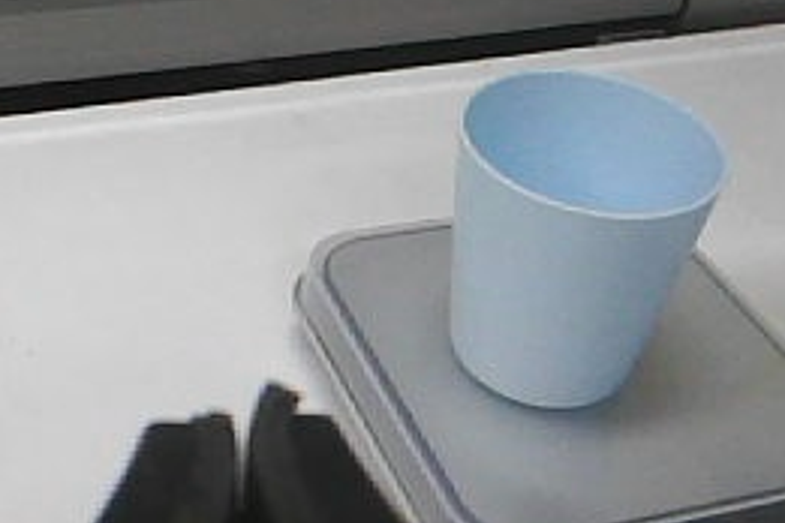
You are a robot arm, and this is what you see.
**Question:** Moving the cup which way, right or left, would make it more off-centre in the picture?
**Answer:** right

**Question:** The cup sits toward which compass direction, west or east, if this photo was taken with the camera level and looking south?
**Answer:** west

